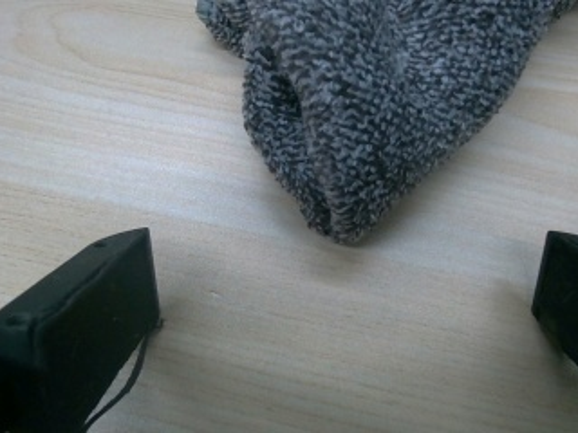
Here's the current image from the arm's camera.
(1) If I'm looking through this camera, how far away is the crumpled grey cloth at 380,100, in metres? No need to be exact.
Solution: 0.08 m
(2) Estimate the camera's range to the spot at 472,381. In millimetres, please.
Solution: 88 mm
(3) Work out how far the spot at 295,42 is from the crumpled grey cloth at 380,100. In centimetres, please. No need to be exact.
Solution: 2 cm
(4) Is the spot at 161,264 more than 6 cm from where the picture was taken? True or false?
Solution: true
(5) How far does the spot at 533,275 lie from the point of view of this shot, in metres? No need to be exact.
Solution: 0.10 m
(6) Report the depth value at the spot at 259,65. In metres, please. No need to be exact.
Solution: 0.09 m
